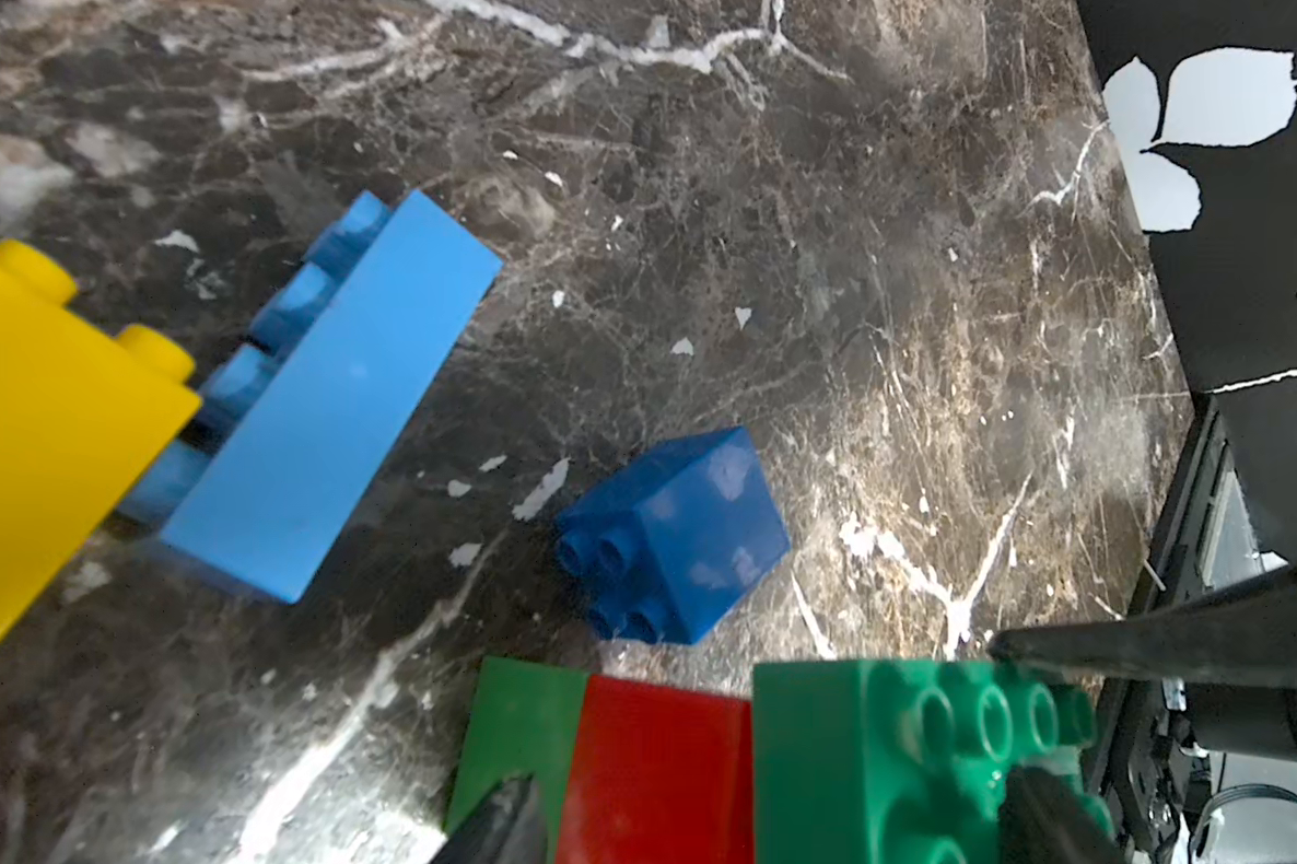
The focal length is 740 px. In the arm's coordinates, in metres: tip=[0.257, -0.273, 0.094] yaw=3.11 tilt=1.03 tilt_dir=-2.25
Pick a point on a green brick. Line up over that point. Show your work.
Green brick: pixel (890, 744)
Spot straight below the gripper: (760, 801)
Error right in the image ≈ 0.008 m
Error up in the image ≈ 0.007 m
Image right, in the arm's axes = (cos(yaw), sin(yaw)) = (cos(3.11), sin(3.11)) = (-1.000, 0.032)
Image up, in the arm's axes = (-sin(yaw), cos(yaw)) = (-0.032, -1.000)
Move = error right × image right + error up × image up = 0.008 × (-1.000, 0.032) + 0.007 × (-0.032, -1.000) = (-0.008, -0.007) m
Goal = tip + move = (0.257, -0.273) + (-0.008, -0.007) = (0.249, -0.280) m
Distance to move = √((-0.008)² + (-0.007)²) = 0.011 m
Lined up before moving (within 0.02 m)? 0.011 < 0.02, so yes
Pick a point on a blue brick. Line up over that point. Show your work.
Blue brick: pixel (672, 538)
Spot straight below the gripper: (760, 801)
Error right in the image ≈ 0.025 m (as if seen from straight overhead; perspective puts the point's pixel left of the landing spot)
Error up in the image ≈ 0.037 m
Image right, in the arm's axes = (cos(yaw), sin(yaw)) = (cos(3.11), sin(3.11)) = (-1.000, 0.032)
Image up, in the arm's axes = (-sin(yaw), cos(yaw)) = (-0.032, -1.000)
Move = error right × image right + error up × image up = 0.025 × (-1.000, 0.032) + 0.037 × (-0.032, -1.000) = (-0.026, -0.036) m
Goal = tip + move = (0.257, -0.273) + (-0.026, -0.036) = (0.231, -0.309) m
Distance to move = √((-0.026)² + (-0.036)²) = 0.044 m
Lined up before moving (within 0.02 m)? 0.044 ≥ 0.02, so no
